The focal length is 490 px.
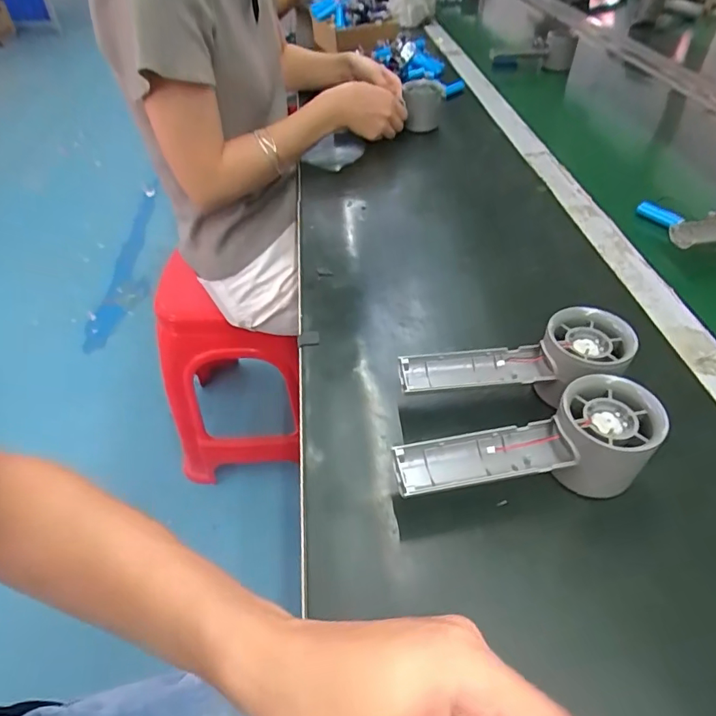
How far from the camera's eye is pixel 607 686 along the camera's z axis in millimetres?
286

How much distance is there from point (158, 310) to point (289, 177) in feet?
1.153

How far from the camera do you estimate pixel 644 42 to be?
1156 millimetres

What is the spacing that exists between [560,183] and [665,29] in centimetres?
90.6

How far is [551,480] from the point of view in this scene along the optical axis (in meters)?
0.310

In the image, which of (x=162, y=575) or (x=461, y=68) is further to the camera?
(x=461, y=68)

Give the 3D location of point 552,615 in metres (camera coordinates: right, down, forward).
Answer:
(0.120, 0.159, 0.303)

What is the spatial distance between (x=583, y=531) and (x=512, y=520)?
4.3 centimetres

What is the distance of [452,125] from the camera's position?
0.713 metres

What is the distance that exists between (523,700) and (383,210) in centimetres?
50.2

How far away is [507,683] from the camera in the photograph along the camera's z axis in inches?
6.63

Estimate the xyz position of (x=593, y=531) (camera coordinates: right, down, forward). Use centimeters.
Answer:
(14.6, 10.8, 30.4)

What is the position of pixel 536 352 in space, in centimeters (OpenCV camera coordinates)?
(13.1, -0.4, 36.0)

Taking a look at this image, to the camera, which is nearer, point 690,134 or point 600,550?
point 600,550

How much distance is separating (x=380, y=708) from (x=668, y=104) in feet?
5.252

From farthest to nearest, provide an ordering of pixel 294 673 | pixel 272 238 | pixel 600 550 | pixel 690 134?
pixel 690 134
pixel 272 238
pixel 600 550
pixel 294 673

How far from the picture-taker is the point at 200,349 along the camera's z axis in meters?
0.888

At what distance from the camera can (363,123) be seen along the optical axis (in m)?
0.646

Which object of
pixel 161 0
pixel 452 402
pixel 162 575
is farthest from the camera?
pixel 161 0

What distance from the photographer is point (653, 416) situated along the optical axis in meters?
0.285

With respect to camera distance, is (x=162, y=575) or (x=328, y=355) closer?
(x=162, y=575)

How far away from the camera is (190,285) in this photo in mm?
814

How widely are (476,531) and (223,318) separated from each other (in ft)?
2.093
